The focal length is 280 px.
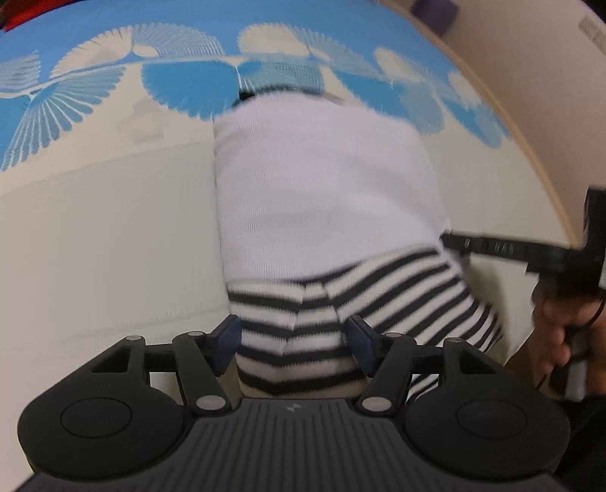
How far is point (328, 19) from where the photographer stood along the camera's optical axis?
53.3 centimetres

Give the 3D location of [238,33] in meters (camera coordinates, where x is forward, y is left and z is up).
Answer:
(0.383, 0.103, 0.399)

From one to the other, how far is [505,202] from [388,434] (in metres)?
0.590

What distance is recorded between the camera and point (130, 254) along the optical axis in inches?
7.69

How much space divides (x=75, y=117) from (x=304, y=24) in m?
0.512

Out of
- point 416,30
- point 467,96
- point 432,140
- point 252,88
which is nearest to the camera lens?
point 252,88

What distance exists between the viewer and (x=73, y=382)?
0.054 m

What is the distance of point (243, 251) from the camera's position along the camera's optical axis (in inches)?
7.45

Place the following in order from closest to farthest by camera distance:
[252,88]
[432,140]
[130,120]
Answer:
[130,120] < [252,88] < [432,140]

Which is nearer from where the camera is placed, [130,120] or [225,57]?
[130,120]

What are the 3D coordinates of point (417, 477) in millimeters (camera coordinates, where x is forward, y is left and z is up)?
(36, -22, -41)

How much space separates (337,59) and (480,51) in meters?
1.041

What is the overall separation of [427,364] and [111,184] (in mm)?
269

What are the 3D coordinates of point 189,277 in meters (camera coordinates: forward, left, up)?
(0.207, 0.083, -0.017)

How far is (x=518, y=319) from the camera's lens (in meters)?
0.337

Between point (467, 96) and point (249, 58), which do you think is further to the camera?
point (467, 96)

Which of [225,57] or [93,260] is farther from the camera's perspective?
[225,57]

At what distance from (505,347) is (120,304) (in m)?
0.461

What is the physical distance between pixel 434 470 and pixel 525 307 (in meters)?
0.489

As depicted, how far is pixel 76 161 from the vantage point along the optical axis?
20.8cm

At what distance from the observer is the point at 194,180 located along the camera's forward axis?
0.783ft

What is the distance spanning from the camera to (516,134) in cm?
61.7

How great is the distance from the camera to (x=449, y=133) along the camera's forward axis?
0.466 m
